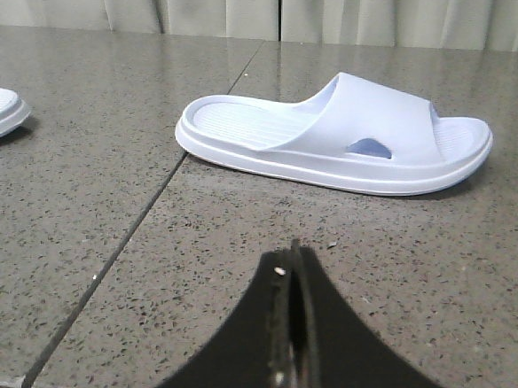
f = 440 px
* **sideways move to the slipper seen at x=364, y=135:** Right 5.3 cm.
* **camera range to the slipper seen at x=364, y=135:** 29.9 cm.
